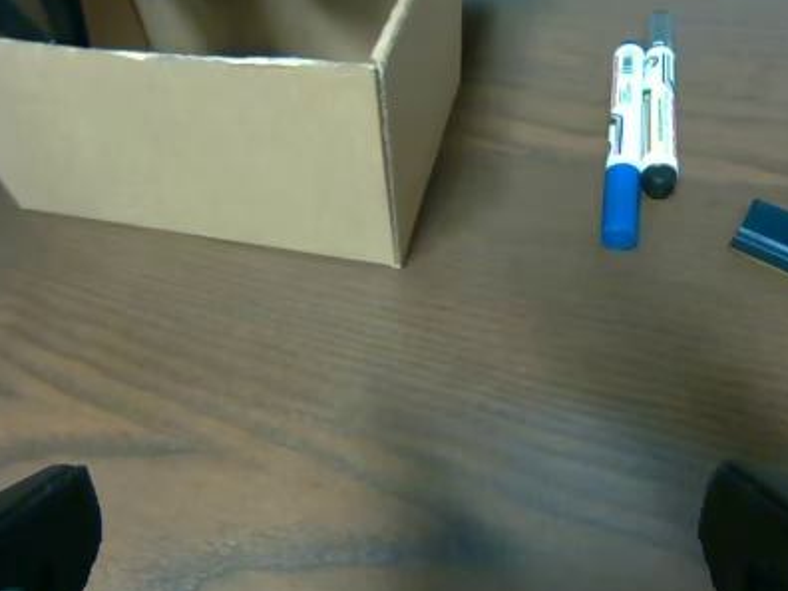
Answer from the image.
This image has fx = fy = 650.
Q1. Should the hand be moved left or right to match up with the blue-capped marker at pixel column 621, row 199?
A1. right

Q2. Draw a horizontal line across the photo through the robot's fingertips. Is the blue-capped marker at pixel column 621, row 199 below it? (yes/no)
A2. no

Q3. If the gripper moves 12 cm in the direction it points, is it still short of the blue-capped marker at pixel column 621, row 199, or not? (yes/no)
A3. yes

